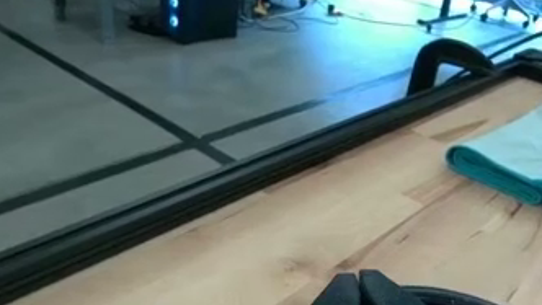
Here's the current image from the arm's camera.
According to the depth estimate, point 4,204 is 1.8 m from the camera.
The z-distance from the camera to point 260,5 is 4.2 m.
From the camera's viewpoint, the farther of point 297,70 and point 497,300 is point 297,70.
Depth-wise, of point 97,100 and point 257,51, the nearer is point 97,100.
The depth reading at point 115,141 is 2.2 m.
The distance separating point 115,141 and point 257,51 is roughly 1.5 m.
